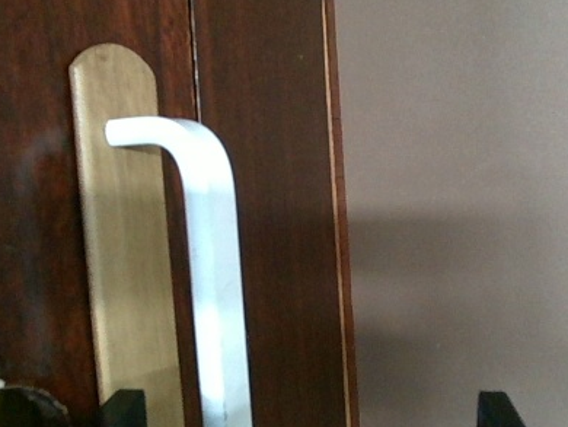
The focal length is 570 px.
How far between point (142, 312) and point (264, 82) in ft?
0.363

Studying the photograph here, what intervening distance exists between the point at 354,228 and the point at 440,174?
0.054 metres

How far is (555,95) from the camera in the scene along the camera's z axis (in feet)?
0.774

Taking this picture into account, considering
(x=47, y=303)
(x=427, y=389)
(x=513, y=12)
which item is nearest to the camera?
(x=47, y=303)

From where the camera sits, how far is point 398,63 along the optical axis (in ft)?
0.893

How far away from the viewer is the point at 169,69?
0.186 meters

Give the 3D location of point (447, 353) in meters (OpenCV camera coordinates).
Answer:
(0.081, 0.069, 0.273)

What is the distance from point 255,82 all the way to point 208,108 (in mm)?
34

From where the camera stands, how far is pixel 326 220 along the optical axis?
0.919 ft

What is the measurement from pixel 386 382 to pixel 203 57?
189 mm

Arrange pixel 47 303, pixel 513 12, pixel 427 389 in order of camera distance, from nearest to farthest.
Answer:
1. pixel 47 303
2. pixel 513 12
3. pixel 427 389

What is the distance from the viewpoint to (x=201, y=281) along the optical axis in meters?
0.150

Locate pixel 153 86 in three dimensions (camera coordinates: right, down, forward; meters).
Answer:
(-0.039, -0.038, 0.175)

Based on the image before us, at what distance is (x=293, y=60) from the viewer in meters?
0.255

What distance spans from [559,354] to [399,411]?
88 millimetres

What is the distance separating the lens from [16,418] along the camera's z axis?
0.459 feet

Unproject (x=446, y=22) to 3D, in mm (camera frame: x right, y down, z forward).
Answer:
(77, -90, 258)

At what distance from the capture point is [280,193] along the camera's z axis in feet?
0.797

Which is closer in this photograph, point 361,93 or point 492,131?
point 492,131

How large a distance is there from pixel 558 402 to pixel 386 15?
0.661 feet

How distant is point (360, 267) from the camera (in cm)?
29.5

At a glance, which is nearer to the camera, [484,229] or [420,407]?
[484,229]

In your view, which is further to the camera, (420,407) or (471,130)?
(420,407)
